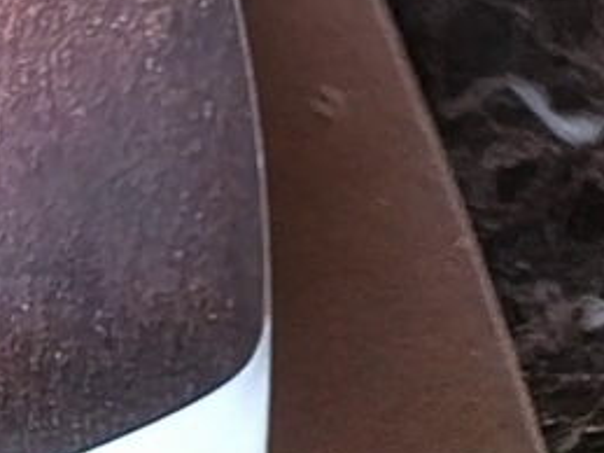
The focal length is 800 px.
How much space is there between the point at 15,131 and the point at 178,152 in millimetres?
45

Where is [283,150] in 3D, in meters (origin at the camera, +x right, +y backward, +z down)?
(-0.003, -0.125, -0.012)

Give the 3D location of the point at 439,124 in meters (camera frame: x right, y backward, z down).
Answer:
(0.020, -0.116, -0.015)

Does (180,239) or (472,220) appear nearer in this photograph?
(472,220)

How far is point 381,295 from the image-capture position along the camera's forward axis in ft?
0.392

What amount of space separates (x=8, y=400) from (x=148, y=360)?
0.153 feet

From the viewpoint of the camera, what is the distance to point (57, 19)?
0.149 m

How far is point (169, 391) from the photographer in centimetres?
14.2

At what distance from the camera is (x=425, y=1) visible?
0.115m

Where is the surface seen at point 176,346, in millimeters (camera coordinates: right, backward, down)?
(-22, -140, 21)

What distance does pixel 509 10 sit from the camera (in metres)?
0.108

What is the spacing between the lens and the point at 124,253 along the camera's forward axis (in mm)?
144

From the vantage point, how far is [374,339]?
121 millimetres

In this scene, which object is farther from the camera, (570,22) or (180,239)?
(180,239)

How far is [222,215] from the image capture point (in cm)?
13.2

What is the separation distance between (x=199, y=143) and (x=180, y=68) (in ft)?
0.044

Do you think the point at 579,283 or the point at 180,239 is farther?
the point at 180,239

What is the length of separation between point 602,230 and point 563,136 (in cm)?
1.4

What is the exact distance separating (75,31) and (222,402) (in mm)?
75

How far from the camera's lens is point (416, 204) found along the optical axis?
116mm

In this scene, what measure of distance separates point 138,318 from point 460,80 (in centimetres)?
7.2
